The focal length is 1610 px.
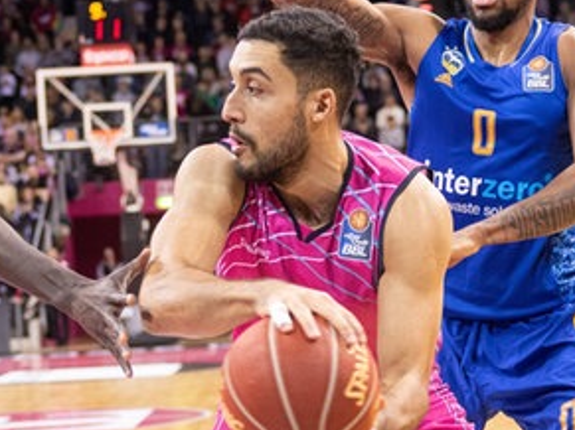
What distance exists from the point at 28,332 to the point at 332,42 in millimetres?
17624

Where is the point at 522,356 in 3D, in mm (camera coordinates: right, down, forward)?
(699, 421, 4925)

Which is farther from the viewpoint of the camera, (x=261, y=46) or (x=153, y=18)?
(x=153, y=18)

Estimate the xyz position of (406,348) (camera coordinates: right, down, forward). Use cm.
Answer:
(28, 32, 390)

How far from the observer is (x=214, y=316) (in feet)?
12.0

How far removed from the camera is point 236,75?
157 inches

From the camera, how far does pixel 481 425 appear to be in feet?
16.5

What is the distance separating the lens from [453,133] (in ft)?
17.1

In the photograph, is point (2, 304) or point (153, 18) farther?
point (153, 18)

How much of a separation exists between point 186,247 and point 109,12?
16512 mm

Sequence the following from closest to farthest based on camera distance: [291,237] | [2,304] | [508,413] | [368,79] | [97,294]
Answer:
1. [97,294]
2. [291,237]
3. [508,413]
4. [2,304]
5. [368,79]

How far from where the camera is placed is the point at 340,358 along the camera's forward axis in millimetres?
3408

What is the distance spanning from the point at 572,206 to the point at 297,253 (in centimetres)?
108

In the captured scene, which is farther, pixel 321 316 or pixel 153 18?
pixel 153 18

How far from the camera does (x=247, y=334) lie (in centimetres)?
353

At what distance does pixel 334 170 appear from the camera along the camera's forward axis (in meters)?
4.12

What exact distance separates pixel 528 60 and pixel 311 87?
4.61ft

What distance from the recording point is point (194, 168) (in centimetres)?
405

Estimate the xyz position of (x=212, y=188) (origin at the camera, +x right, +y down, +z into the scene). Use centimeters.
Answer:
(-19, -7, 400)

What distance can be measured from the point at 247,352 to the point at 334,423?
9.3 inches

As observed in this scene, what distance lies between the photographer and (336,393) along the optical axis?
341 centimetres

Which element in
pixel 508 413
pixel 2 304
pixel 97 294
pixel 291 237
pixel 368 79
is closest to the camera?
pixel 97 294

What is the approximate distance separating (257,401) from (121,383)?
12.4 metres
